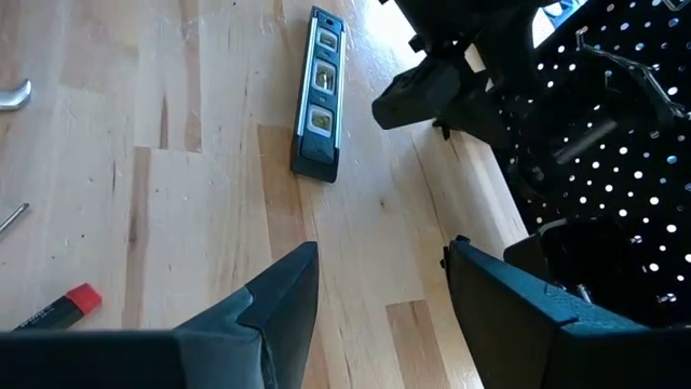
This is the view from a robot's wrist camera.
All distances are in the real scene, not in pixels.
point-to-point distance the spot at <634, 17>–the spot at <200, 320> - 41 cm
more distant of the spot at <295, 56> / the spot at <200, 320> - the spot at <295, 56>
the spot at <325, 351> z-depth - 24 cm
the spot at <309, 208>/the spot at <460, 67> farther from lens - the spot at <309, 208>
